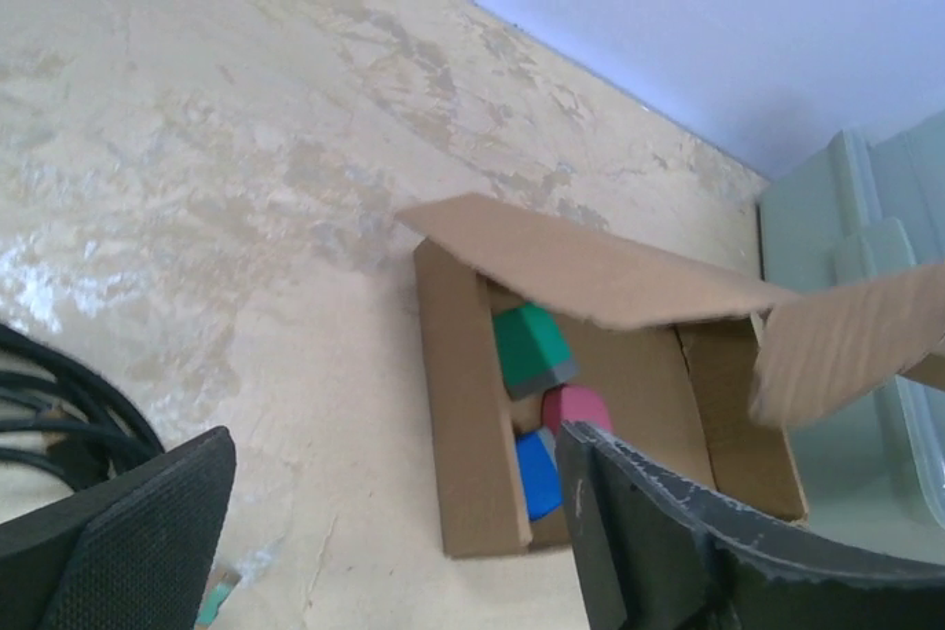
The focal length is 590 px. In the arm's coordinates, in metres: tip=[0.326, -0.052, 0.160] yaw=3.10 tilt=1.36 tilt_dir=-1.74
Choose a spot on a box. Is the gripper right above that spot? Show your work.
Box: pixel (663, 343)
Spot straight below the gripper: (244, 519)
Offset right in the picture ≈ 0.313 m
Offset up in the picture ≈ 0.167 m
Picture right, in the arm's axes = (cos(yaw), sin(yaw)) = (cos(3.10), sin(3.10)) = (-0.999, 0.042)
Picture up, in the arm's axes = (-sin(yaw), cos(yaw)) = (-0.042, -0.999)
Move = offset right × picture right + offset up × picture up = 0.313 × (-0.999, 0.042) + 0.167 × (-0.042, -0.999) = (-0.320, -0.154) m
Target = tip + move = (0.326, -0.052) + (-0.320, -0.154) = (0.006, -0.206) m
Length of the move = √((-0.320)² + (-0.154)²) = 0.355 m
Lined up (within 0.02 m)? 0.355 ≥ 0.02, so no
